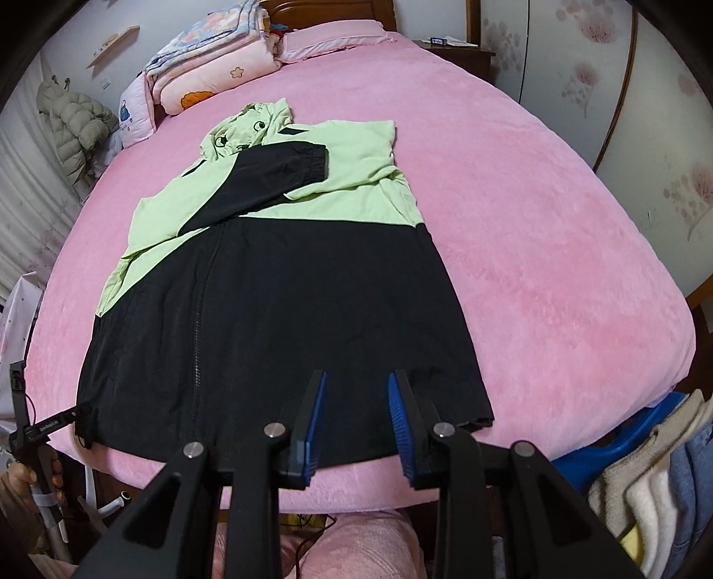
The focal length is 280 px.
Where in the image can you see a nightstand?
(459, 49)

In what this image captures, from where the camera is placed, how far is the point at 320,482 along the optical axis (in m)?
0.197

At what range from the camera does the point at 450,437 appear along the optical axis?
0.074 m

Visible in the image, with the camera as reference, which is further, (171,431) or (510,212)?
(510,212)

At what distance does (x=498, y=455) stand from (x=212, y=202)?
1.578 ft

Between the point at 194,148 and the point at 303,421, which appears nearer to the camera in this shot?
the point at 303,421

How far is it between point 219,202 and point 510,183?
0.455m

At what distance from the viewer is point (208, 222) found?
364 mm

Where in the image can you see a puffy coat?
(76, 129)

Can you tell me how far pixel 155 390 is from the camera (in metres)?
0.237

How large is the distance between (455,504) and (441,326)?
19.5 cm

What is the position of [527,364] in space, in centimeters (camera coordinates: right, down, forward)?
(15.4, 5.2, 21.1)

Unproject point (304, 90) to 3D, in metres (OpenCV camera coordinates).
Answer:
(-0.175, -0.688, 0.648)

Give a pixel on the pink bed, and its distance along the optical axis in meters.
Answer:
(535,250), 0.266 meters

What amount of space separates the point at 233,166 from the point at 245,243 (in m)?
0.220

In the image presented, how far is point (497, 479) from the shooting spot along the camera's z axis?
64 millimetres

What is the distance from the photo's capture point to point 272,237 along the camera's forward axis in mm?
331

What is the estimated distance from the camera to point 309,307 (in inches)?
10.34

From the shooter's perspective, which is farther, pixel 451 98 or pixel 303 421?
pixel 451 98

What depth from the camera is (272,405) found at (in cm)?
22.1
